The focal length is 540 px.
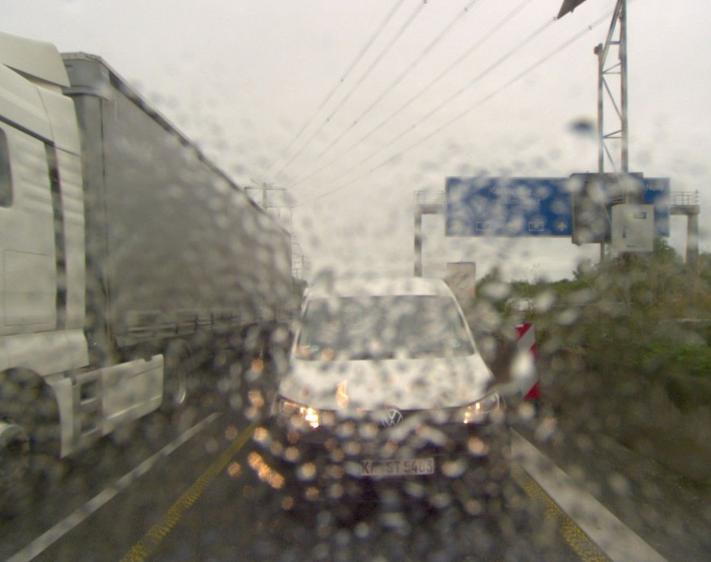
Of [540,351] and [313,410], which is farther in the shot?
[540,351]

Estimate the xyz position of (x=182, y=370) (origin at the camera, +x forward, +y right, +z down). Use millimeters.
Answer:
(7592, -2431, 1267)

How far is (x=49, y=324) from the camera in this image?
176 inches

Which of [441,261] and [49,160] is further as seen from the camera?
[441,261]

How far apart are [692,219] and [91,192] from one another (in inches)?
1717

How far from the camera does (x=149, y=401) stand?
6.41m

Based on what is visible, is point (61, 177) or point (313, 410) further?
point (61, 177)

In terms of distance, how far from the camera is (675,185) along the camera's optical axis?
128ft

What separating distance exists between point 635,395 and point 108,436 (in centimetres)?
526

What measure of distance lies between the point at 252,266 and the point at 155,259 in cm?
559

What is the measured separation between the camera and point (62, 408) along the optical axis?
179 inches

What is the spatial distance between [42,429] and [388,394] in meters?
2.87

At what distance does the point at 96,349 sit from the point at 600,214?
7191 millimetres

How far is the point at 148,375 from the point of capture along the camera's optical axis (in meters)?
6.43

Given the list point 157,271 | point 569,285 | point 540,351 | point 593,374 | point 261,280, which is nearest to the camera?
point 593,374

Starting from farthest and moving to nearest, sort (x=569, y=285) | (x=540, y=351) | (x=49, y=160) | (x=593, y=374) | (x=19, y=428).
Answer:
(x=569, y=285)
(x=540, y=351)
(x=593, y=374)
(x=49, y=160)
(x=19, y=428)

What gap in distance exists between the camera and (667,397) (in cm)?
474

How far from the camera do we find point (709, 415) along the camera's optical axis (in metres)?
4.12

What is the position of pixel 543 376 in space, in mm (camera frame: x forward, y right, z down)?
(7795, 2756, 1411)

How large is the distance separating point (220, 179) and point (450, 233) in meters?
30.4

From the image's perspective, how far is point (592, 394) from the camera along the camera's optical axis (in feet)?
20.6

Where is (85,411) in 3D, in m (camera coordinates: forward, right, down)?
(5.04, -2.52, 1.23)

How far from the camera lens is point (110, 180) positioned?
5.63m
